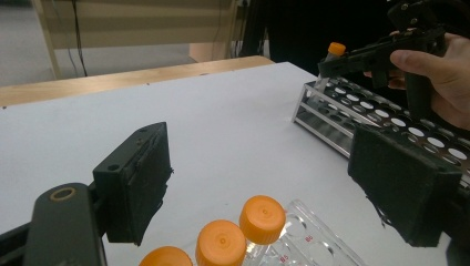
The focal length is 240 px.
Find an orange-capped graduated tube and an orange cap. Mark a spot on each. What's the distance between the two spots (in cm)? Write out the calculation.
Orange-capped graduated tube: at (172, 253), depth ≈ 9.4 cm
Orange cap: at (263, 214), depth ≈ 11.2 cm
Difference across the image ≈ 3.9 cm
Depth difference = 11.2 − 9.4 = 1.8 cm
Total distance = √(difference across the image² + depth difference²) = √(3.9² + 1.8²) = 4.3 cm
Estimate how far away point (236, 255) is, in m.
0.10
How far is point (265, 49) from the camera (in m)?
1.67
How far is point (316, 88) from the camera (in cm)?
36.9
